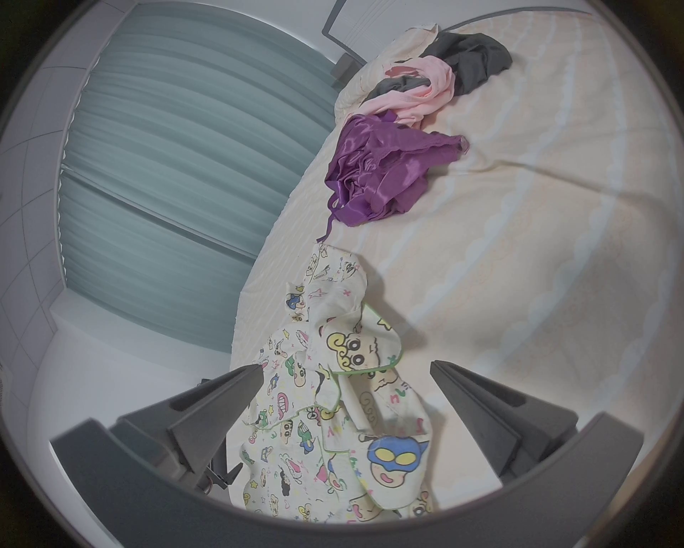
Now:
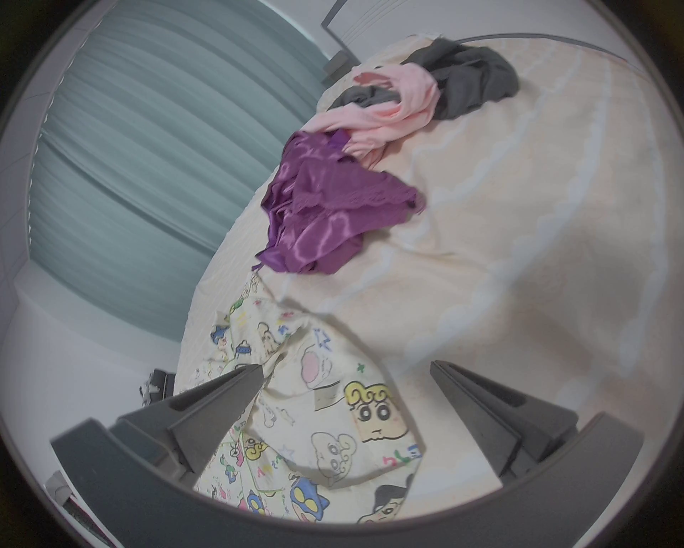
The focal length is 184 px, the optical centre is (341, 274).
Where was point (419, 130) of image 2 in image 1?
[446, 104]
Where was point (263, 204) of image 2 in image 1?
[327, 179]
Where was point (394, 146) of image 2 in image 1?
[430, 119]
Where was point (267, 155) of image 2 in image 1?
[291, 160]
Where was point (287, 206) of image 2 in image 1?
[354, 173]
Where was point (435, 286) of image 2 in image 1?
[492, 188]
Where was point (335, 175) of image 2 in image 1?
[400, 136]
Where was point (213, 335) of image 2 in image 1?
[288, 302]
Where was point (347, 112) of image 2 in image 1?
[391, 96]
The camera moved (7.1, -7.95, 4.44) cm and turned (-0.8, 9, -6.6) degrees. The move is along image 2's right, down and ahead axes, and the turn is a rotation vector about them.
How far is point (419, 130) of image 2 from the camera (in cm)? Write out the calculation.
Match in image 1: (446, 104)
Lens distortion: too large to triangulate
Depth ≈ 19.4 cm
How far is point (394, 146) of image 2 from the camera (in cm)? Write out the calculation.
Match in image 1: (430, 119)
Lens distortion: too large to triangulate
Depth ≈ 21.5 cm
